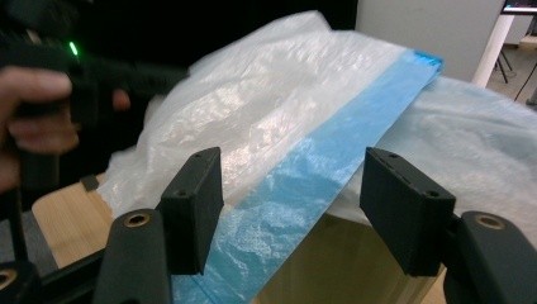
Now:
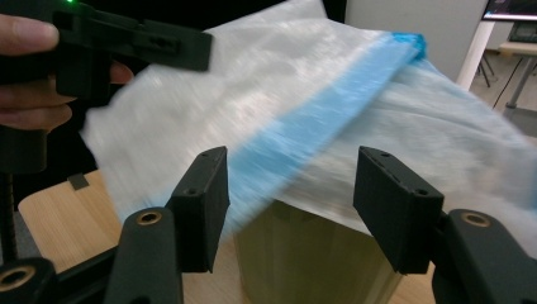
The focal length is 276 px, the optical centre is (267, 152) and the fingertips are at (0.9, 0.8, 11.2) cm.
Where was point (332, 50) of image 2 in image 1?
[350, 63]
